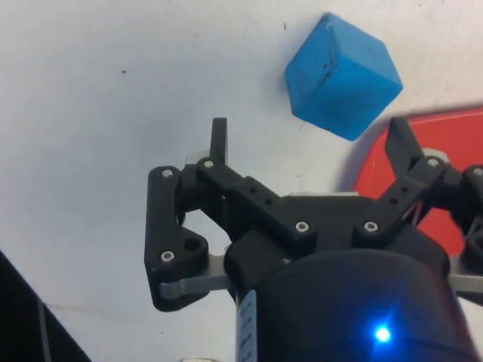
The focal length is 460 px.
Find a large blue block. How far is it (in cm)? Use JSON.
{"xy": [343, 78], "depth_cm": 26.4}
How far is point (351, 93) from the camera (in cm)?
27.2
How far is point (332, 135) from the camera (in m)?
0.37
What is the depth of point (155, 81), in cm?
32.4
